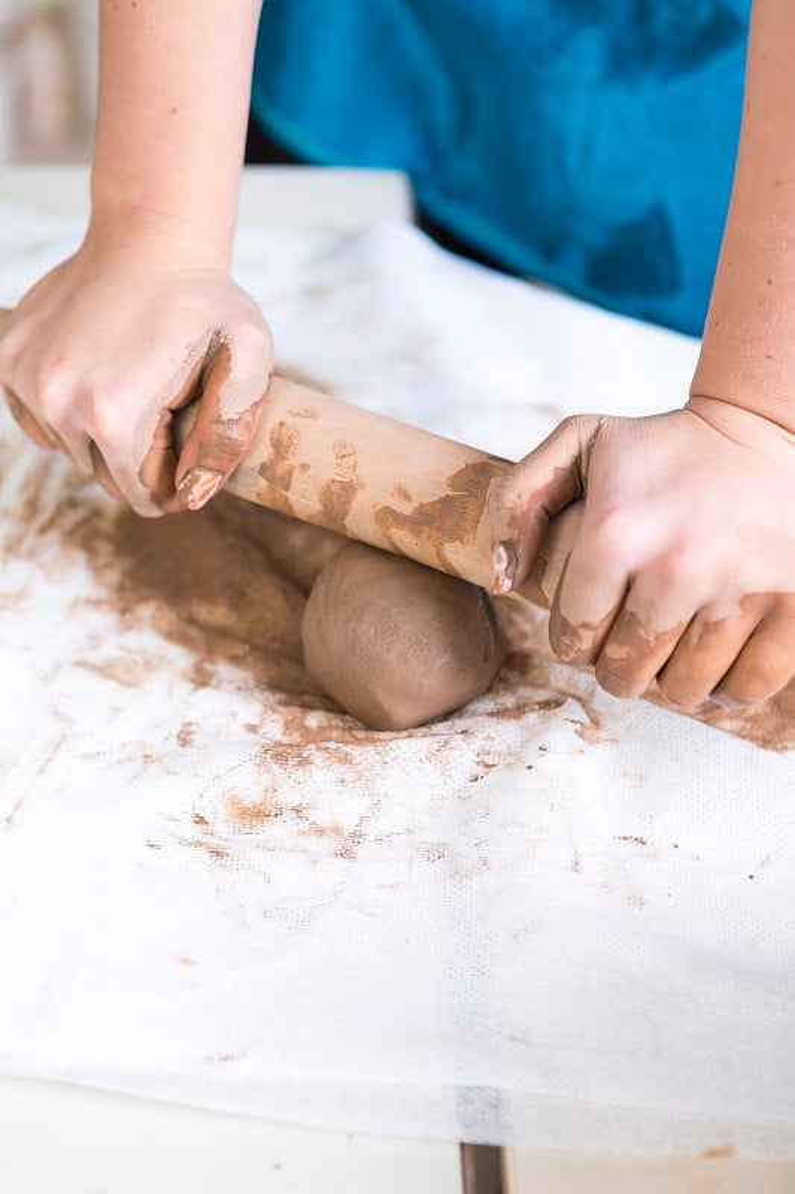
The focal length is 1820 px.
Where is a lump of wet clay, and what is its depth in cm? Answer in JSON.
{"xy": [398, 638], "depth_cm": 66.9}
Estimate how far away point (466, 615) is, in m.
0.682
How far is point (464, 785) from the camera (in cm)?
64.2
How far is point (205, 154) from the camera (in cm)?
71.9
